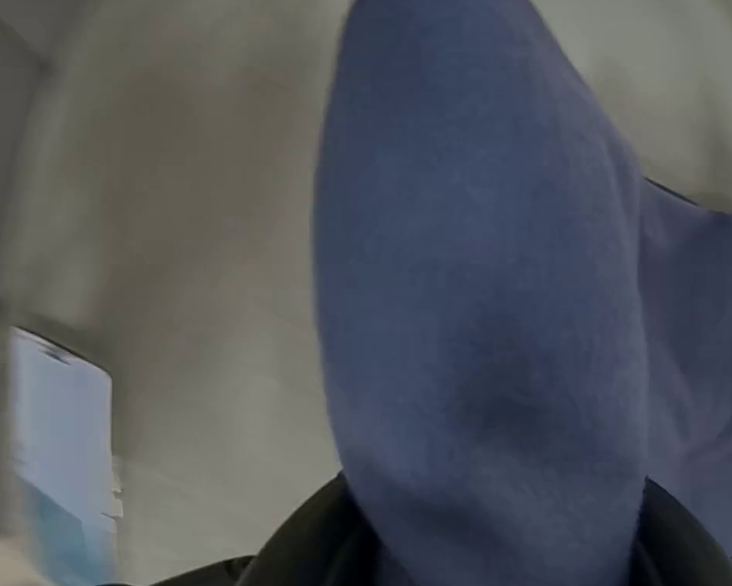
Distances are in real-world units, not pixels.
- How far does point (725,214) sit from point (606,99)? Round it.
- My estimate is 8 centimeters.
- Depth reading at point (606,106)? Round it.
- 17 centimeters, roughly.
- Find the distance between point (244,545) and the camera. Round it.
- About 19 centimeters from the camera.
